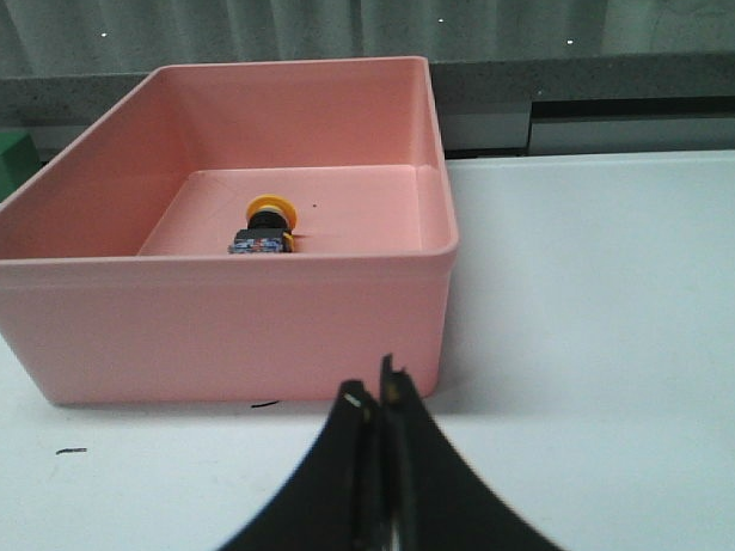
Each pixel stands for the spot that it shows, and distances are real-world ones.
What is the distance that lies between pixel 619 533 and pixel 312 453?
0.220m

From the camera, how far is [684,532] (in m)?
0.253

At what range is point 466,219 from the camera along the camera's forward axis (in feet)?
1.583

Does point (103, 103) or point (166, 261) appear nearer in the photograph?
point (166, 261)

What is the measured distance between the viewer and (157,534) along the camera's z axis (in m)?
0.265

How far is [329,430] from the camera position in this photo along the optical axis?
0.092 m

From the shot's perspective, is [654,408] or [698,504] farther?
[654,408]

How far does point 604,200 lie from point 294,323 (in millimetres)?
328

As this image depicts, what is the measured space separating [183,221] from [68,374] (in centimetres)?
20.2

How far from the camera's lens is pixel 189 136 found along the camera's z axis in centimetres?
54.7

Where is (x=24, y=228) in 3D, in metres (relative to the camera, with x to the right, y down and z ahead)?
(-0.188, -0.026, 0.325)

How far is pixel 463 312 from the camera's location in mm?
383

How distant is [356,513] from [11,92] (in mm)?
612

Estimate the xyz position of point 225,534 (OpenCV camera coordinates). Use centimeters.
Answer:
(-6.2, 11.3, 26.2)

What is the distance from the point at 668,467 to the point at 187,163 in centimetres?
45.7

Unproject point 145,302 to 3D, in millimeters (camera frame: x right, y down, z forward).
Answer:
(-104, 13, 278)

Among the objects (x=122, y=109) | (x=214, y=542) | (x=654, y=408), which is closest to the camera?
(x=214, y=542)

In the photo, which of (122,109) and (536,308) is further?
(122,109)

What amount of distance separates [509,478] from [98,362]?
0.212 meters

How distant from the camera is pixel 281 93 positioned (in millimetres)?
523

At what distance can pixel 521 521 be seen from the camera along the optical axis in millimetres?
69

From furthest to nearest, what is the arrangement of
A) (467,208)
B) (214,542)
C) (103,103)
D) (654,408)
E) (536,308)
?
(103,103) → (467,208) → (536,308) → (654,408) → (214,542)

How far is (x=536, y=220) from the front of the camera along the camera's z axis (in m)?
0.475
